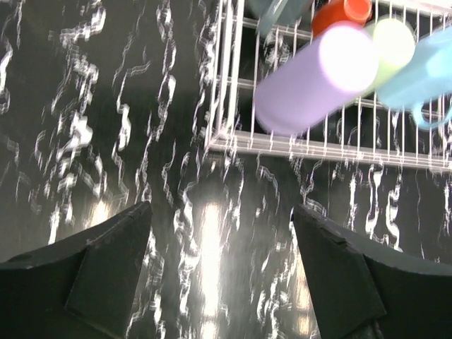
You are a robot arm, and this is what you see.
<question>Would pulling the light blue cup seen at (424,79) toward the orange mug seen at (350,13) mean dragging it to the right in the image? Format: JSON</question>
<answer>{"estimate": "no"}</answer>
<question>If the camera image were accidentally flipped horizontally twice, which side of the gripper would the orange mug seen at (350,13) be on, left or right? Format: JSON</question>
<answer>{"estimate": "right"}</answer>
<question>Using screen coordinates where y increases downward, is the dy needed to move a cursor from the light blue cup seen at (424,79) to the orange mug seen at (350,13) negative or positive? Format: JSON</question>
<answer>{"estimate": "negative"}</answer>
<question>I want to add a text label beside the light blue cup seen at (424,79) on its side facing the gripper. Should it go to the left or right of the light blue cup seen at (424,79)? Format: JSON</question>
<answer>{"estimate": "left"}</answer>
